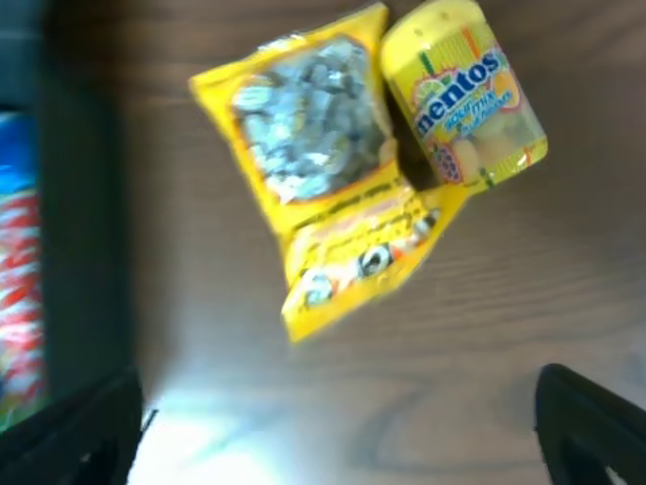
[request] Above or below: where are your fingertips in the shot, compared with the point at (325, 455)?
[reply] Above.
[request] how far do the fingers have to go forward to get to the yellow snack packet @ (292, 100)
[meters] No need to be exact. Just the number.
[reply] 0.16
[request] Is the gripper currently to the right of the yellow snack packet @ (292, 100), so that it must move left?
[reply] Yes.
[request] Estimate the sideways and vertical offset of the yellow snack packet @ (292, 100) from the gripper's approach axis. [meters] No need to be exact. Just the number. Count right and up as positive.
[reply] (-0.02, 0.04)
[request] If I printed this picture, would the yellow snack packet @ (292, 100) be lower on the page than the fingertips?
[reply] No.
